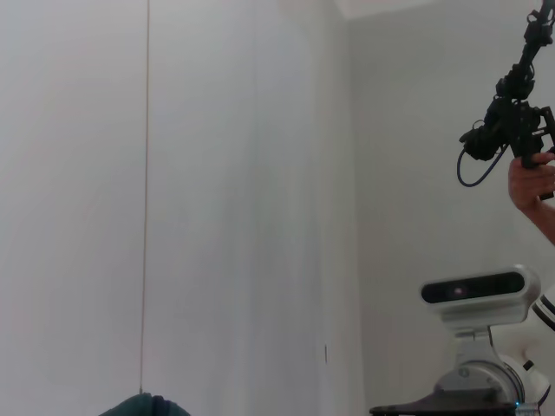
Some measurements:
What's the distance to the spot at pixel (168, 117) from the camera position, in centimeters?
78 cm
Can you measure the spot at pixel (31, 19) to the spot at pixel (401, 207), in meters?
1.28 m
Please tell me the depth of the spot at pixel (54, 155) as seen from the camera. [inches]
23 in
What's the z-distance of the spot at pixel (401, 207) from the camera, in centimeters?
165 cm
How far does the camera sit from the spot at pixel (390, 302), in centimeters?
160 cm
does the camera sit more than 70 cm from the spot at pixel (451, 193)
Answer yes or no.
yes
